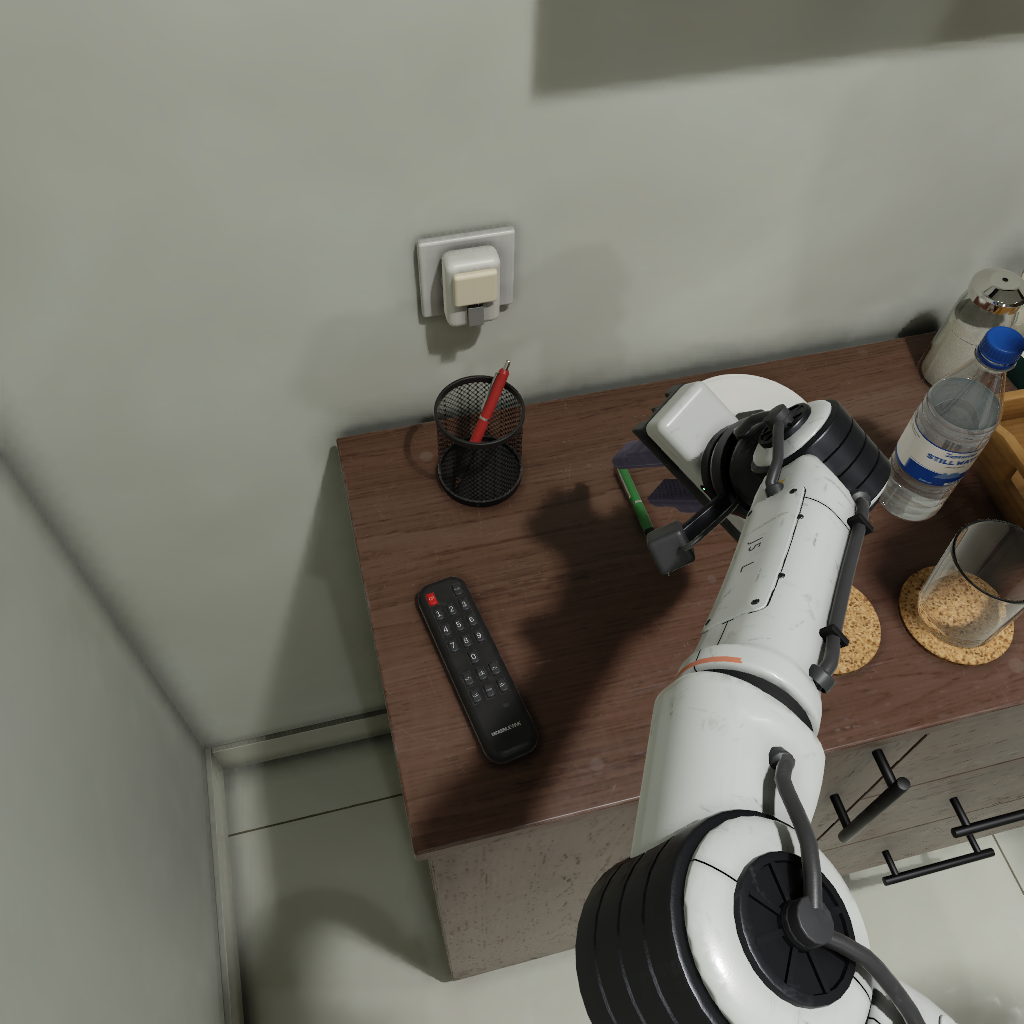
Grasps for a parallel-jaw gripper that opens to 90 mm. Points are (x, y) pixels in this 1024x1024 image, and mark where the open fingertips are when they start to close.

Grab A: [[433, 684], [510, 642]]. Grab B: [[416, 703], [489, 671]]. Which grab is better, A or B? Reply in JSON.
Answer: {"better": "A", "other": "finger_hits_object"}

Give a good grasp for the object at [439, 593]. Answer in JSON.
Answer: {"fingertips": [[438, 683], [510, 654]]}

